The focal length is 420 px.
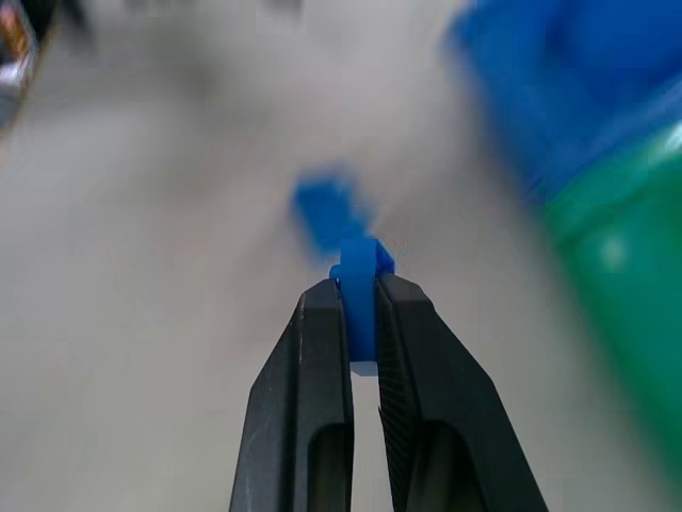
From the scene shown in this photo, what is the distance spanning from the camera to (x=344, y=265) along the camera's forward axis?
0.321 ft

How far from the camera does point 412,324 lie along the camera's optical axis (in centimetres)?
7.4

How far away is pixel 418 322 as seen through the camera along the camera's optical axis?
7.4cm

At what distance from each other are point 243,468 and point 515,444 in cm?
3.8

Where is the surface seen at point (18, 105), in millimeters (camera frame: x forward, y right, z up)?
(238, -181, 86)

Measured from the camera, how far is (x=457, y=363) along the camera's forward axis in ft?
0.22

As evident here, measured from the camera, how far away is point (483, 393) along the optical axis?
64 millimetres

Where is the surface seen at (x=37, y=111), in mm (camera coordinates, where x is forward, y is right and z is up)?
(235, -168, 81)

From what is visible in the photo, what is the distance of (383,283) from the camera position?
3.56 inches

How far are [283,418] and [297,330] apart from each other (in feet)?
0.06

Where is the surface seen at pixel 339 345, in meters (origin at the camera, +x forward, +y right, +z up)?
(0.069, 0.001, -0.015)

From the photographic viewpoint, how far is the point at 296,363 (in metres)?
0.07

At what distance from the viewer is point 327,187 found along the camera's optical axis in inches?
7.94

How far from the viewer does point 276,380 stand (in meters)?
0.07

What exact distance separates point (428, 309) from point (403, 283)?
1.3 centimetres
